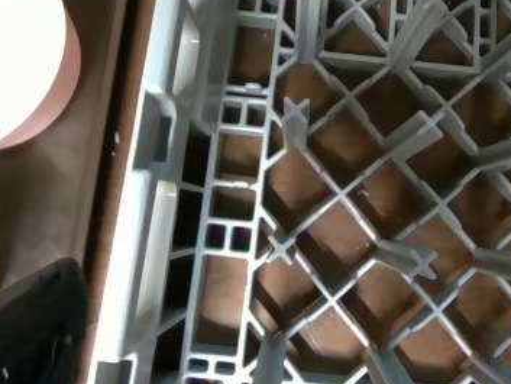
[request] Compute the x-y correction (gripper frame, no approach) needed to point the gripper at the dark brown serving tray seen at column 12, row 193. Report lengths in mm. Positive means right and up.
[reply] (-167, -72)
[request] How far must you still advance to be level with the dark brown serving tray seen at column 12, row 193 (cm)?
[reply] 14.9
